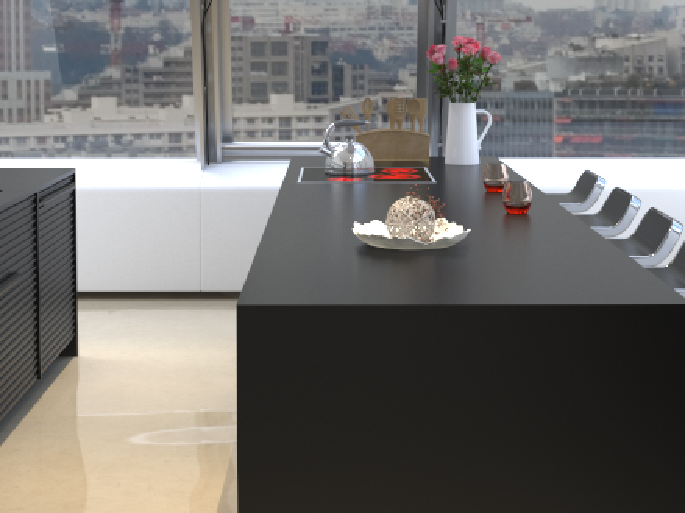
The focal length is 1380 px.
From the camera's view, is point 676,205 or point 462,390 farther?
point 676,205

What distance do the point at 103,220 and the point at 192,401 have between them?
2265 millimetres

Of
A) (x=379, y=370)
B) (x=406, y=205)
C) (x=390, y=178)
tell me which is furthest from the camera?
(x=390, y=178)

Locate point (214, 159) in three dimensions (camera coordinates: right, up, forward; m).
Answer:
(-0.74, 0.56, 8.02)

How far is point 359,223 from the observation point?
13.2ft

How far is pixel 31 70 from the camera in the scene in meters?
7.82

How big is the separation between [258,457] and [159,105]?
504 centimetres

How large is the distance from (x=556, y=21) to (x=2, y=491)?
4445 millimetres

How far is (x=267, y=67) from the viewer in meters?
7.81

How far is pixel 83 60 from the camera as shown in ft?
25.5

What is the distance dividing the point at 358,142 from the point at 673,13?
257cm

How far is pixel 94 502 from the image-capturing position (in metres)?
4.38

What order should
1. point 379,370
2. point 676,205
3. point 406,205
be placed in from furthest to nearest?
1. point 676,205
2. point 406,205
3. point 379,370

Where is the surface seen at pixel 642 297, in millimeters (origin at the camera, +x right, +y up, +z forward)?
(678, -90, 3150)

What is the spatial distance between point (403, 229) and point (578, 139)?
4318 millimetres

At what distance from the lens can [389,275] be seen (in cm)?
344

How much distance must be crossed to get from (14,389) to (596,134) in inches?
160

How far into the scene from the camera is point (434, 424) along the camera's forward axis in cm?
311

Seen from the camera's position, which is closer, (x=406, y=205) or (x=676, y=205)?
(x=406, y=205)

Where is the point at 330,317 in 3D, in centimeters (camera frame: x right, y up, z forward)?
(-3, -13, 307)

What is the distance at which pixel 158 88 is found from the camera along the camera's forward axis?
7859mm

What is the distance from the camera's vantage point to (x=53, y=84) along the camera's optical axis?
309 inches

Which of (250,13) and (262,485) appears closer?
(262,485)
